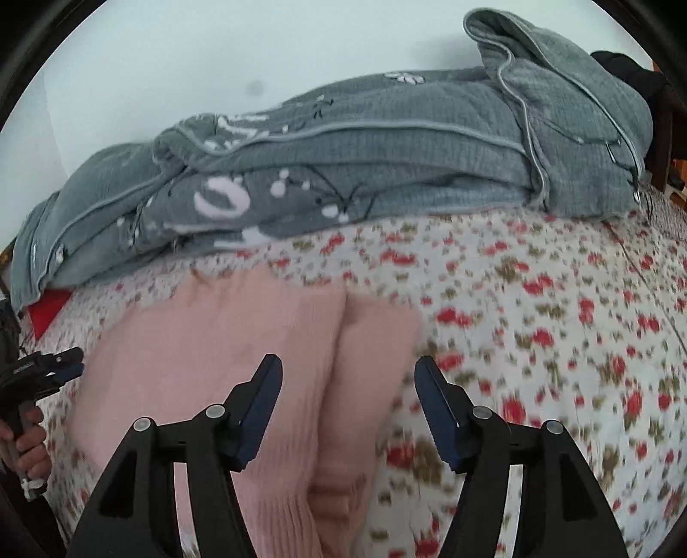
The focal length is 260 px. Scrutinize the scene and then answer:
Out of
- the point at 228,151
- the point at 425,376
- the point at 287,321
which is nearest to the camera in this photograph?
the point at 425,376

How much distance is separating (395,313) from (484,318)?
0.247ft

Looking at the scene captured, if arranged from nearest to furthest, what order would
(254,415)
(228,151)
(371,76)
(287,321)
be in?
(254,415), (287,321), (228,151), (371,76)

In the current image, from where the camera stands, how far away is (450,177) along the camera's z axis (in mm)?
317

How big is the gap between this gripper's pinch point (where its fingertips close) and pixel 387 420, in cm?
5.5

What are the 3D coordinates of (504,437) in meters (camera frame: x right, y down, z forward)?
(0.046, 0.043, 0.060)

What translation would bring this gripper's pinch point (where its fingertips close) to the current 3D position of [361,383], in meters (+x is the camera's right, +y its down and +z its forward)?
(0.007, 0.022, 0.037)

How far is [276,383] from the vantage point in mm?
104

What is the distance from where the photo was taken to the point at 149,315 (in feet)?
0.944

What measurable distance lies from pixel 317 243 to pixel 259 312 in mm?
132

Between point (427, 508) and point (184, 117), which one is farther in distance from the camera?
point (184, 117)

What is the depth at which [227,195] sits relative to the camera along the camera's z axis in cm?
34.1

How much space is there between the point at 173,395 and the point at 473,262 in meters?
0.322

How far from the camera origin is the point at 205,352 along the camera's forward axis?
223mm

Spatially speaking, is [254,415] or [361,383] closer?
[254,415]

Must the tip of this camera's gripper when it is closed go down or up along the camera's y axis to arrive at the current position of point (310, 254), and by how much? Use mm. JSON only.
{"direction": "up", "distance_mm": 85}

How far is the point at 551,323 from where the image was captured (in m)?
0.175

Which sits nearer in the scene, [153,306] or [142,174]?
[153,306]

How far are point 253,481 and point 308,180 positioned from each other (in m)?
0.334

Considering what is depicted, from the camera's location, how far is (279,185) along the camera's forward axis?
335 millimetres

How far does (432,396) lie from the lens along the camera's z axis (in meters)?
0.091

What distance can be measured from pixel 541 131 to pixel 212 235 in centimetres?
51.5

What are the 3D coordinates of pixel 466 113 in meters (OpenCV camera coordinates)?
(0.155, -0.235, 0.265)

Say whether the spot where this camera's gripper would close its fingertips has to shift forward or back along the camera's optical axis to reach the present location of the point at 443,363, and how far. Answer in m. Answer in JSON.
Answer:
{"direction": "forward", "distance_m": 0.047}

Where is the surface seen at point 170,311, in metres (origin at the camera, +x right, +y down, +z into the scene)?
(-0.229, 0.025, 0.284)

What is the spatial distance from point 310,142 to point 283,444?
1.103 ft

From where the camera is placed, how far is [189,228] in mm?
365
